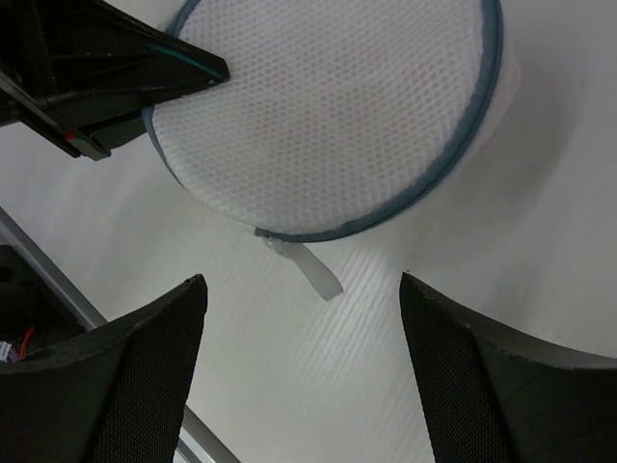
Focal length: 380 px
Query: I want to know how far the bag at <337, 106> is from the camera.
Result: Approx. 6.4 in
Query: Guess how far the spot at pixel <446, 316> is from the lens.
Result: Approx. 3.9 in
Query: Could you check if the spot at pixel <565, 247> is closer to the camera than 20 in? Yes or no?
Result: Yes
Query: Which one is deeper in the image, the spot at pixel <164, 447> or the spot at pixel <489, 37>?
Result: The spot at pixel <489, 37>
Query: Please compute the straight-line distance between the spot at pixel <446, 316> and the bag at <337, 106>.
Result: Approx. 4.0 in
Query: farther from camera: the spot at pixel <174, 276> or the spot at pixel <185, 177>?
Result: The spot at pixel <174, 276>
Query: Depth reading at the spot at pixel <169, 397>?
Result: Approx. 4.2 in
